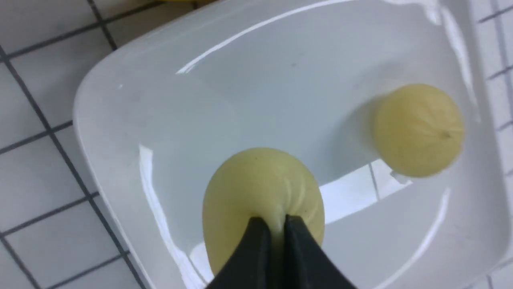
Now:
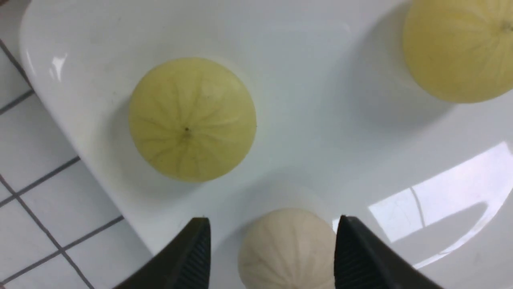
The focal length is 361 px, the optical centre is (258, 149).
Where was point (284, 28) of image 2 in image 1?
[291, 104]
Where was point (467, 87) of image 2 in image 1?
[418, 169]
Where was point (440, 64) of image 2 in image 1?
[404, 152]
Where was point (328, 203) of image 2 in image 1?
hidden
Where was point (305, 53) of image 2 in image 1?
[303, 125]
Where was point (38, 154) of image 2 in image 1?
[41, 193]
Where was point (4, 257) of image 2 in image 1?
out of view
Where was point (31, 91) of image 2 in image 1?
[47, 133]
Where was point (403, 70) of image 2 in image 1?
[366, 144]
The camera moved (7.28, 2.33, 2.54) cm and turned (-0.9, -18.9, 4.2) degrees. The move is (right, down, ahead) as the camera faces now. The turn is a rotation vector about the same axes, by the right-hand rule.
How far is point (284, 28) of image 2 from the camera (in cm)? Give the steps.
Same point in image 1: (291, 104)
Lens distortion: small
Without the rotation = (291, 104) rotated by (0.9, 18.9, -4.2) degrees = (416, 87)
Disparity in x = 416 - 284 = 132 px
Pixels from centre = 416 - 258 = 158 px
Depth = (focal length × move right - pixels from centre × move ahead) / disparity = (361 × 7.28 - 158 × 2.54) / 132 = (2628.08 - 401.32) / 132 = 2226.76 / 132 = 16.9 cm
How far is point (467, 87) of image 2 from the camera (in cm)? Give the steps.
Same point in image 1: (418, 169)
Lens distortion: small
Without the rotation = (418, 169) rotated by (0.9, 18.9, -4.2) degrees = (593, 148)
Disparity in x = 593 - 467 = 126 px
Pixels from centre = 593 - 258 = 335 px
Depth = (focal length × move right - pixels from centre × move ahead) / disparity = (361 × 7.28 - 335 × 2.54) / 126 = (2628.08 - 850.9) / 126 = 1777.18 / 126 = 14.1 cm
